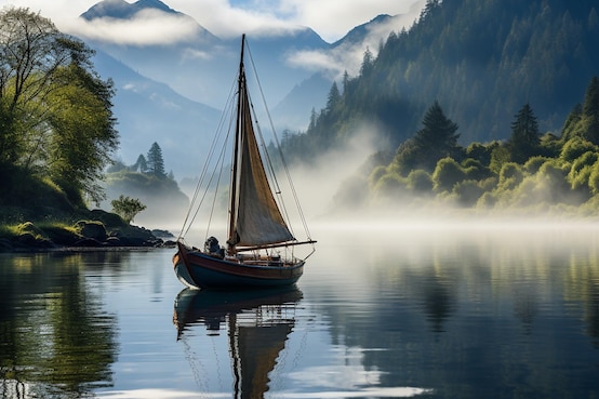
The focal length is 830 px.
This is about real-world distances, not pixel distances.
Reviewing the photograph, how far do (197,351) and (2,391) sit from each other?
6.95 meters

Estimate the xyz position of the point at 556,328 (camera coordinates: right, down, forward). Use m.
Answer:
(9.09, 4.55, 29.32)

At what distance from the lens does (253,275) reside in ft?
150

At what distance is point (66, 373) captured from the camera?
20.6 m

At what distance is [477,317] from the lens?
32.5 m

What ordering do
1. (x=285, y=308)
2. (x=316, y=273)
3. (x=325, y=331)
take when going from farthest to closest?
(x=316, y=273)
(x=285, y=308)
(x=325, y=331)

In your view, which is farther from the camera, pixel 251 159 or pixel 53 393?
pixel 251 159

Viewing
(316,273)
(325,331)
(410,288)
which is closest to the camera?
(325,331)

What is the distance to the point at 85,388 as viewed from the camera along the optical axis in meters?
18.9

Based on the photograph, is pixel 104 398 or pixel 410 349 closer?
pixel 104 398

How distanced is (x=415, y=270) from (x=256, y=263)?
52.4 ft

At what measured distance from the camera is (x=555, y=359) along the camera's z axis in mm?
22920

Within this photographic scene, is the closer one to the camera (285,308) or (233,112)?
(285,308)

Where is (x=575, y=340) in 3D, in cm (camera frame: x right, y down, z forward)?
(883, 449, 2648)

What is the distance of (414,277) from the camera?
177ft

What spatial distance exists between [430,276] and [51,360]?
35610mm

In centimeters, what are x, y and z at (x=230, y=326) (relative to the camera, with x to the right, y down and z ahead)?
(-253, 466, 3048)

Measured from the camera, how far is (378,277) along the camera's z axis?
5408cm

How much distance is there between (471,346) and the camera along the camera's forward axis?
2528cm

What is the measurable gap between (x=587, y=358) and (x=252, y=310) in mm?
16198

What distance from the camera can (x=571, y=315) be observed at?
3302 cm

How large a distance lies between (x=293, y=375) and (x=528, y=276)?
3562 centimetres

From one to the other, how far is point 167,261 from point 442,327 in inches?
1913
